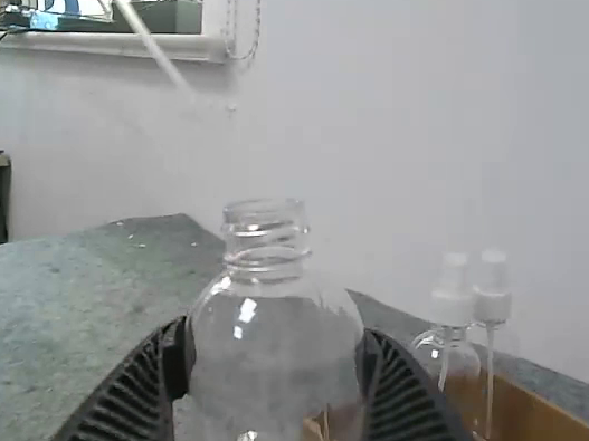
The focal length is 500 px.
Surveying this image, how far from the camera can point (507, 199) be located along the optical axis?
489 mm

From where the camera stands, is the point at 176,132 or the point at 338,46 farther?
the point at 176,132

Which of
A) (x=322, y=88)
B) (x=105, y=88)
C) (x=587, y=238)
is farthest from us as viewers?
(x=105, y=88)

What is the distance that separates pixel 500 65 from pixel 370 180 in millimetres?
183

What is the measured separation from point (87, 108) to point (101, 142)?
72 mm

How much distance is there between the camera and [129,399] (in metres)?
0.098

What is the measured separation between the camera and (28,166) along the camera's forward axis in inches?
46.72

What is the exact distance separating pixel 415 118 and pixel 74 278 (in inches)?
17.69

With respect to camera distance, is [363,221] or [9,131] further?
[9,131]

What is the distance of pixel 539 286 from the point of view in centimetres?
47.7

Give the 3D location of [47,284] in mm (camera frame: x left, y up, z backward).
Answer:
(296, -77, -605)

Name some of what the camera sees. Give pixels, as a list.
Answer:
- open bottle (262, 245)

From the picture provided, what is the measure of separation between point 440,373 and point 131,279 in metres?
0.438

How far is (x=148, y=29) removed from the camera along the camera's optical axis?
2.668ft

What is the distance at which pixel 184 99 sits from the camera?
0.786 m

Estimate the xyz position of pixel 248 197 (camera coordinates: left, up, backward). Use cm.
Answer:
(6.6, 3.4, -72.8)

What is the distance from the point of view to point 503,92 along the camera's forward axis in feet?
1.567

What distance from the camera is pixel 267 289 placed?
114 mm
